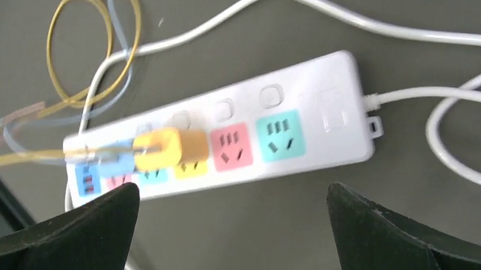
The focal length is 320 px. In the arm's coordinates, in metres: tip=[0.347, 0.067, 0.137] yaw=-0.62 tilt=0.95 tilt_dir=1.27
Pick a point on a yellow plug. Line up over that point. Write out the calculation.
Yellow plug: at (173, 151)
Where the gripper would land: (283, 177)
Offset right in the picture ≈ -0.071 m
Offset up in the picture ≈ 0.018 m
Picture right, in the arm's axes = (cos(yaw), sin(yaw)) = (cos(-0.62), sin(-0.62)) = (0.814, -0.581)
Picture up, in the arm's axes = (-sin(yaw), cos(yaw)) = (0.581, 0.814)
Move = offset right * picture right + offset up * picture up = -0.071 * (0.814, -0.581) + 0.018 * (0.581, 0.814) = (-0.047, 0.056) m
Goal = tip + move = (0.347, 0.067) + (-0.047, 0.056) = (0.300, 0.123) m
Length of the move = sqrt((-0.047)^2 + 0.056^2) = 0.073 m
Lined up before the move (within 0.02 m)? 0.073 >= 0.02, so no
